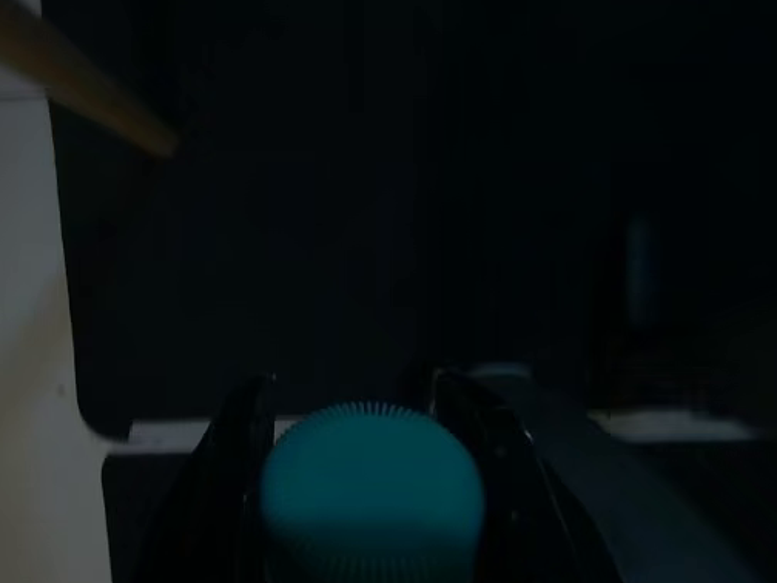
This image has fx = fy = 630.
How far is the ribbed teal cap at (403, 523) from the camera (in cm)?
7.3
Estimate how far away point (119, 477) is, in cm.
60.6
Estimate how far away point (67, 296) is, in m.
0.579
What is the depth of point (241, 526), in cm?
7.3
